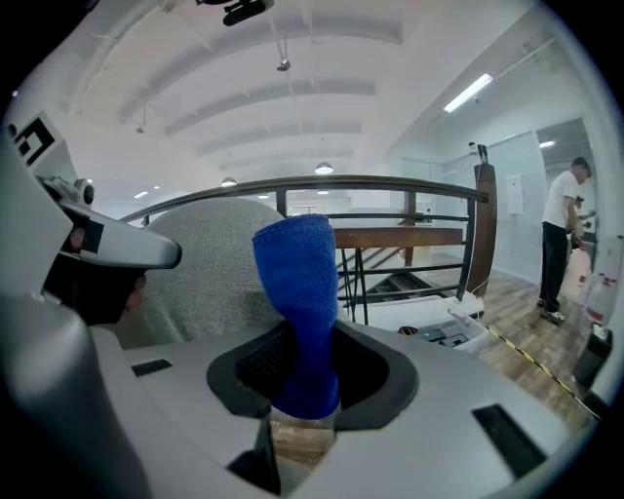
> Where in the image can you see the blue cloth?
x=295, y=293
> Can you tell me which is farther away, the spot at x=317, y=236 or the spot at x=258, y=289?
The spot at x=258, y=289
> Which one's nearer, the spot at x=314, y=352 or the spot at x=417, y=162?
The spot at x=314, y=352
